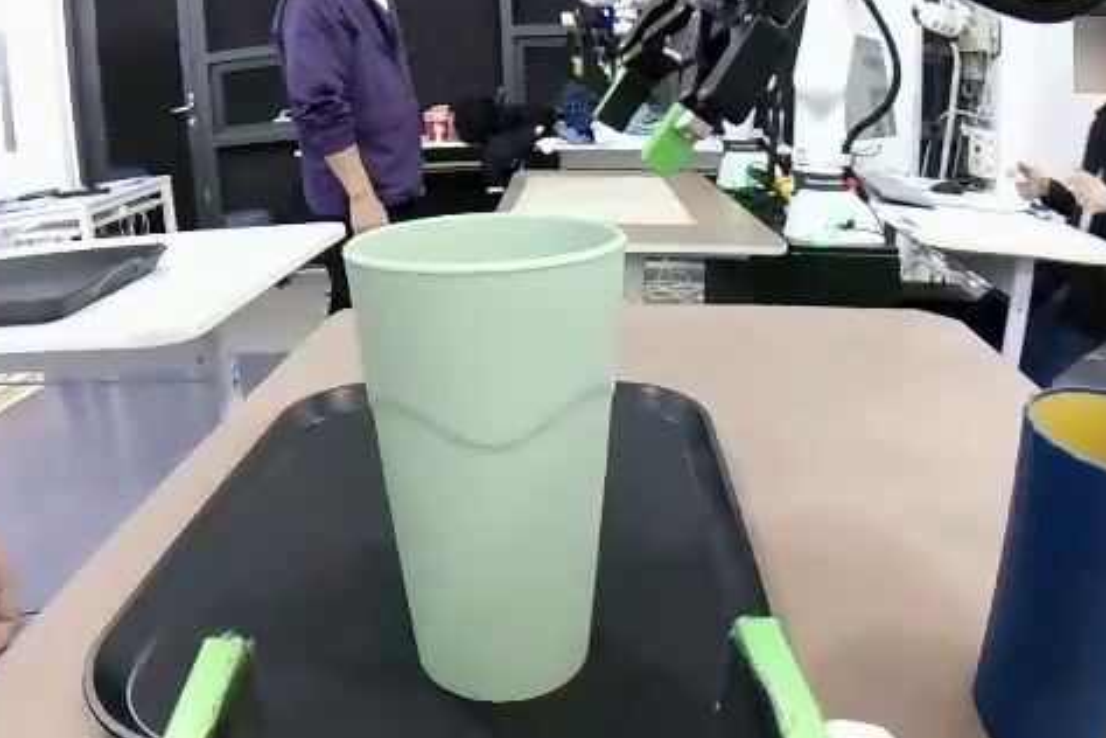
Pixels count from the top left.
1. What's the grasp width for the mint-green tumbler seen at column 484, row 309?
71 mm
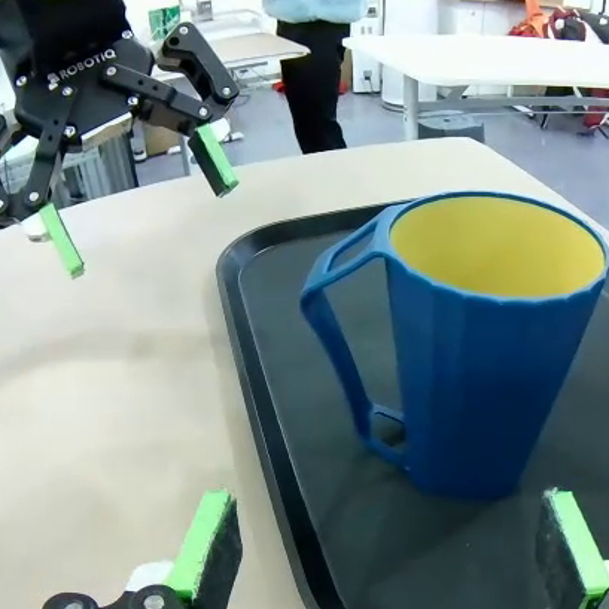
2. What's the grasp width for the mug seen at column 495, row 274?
100 mm
